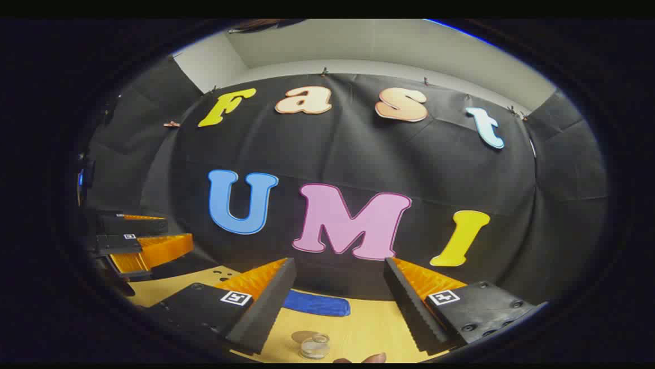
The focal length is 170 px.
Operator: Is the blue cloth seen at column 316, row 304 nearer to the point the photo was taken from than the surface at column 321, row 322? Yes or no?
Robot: No.
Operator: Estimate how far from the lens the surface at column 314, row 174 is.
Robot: 0.548 m.
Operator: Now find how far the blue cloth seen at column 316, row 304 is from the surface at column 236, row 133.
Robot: 0.863 m.
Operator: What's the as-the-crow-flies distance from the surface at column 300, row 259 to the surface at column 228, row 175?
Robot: 0.463 m.
